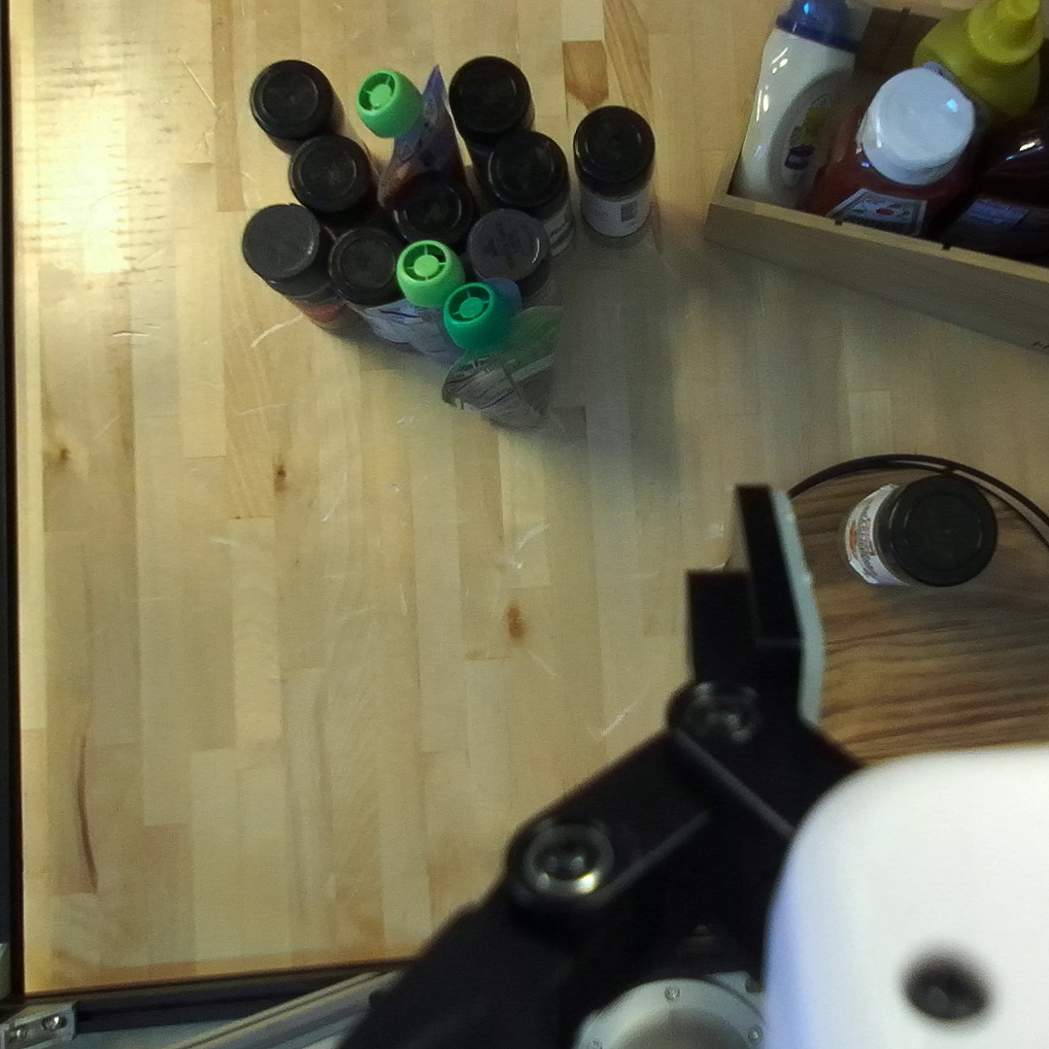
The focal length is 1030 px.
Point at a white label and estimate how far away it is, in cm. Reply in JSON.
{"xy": [890, 213], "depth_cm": 57.4}
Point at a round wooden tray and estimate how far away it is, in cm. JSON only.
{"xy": [955, 671], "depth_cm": 62.0}
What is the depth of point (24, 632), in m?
0.63
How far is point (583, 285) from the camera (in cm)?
65.6
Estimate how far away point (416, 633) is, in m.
0.64
